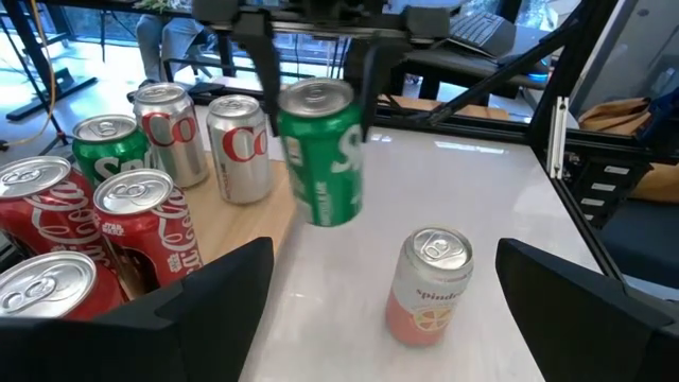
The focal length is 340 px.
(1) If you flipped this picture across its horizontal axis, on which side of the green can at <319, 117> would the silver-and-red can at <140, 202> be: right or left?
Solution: left
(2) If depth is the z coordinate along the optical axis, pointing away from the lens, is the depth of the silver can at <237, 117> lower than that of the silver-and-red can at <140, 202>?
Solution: no
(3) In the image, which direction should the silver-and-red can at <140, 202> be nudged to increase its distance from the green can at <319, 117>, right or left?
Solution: left
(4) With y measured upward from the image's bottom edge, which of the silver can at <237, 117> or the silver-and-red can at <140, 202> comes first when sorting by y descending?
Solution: the silver can
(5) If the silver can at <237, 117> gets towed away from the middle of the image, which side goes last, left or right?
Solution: right
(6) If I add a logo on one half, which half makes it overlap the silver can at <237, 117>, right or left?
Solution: left
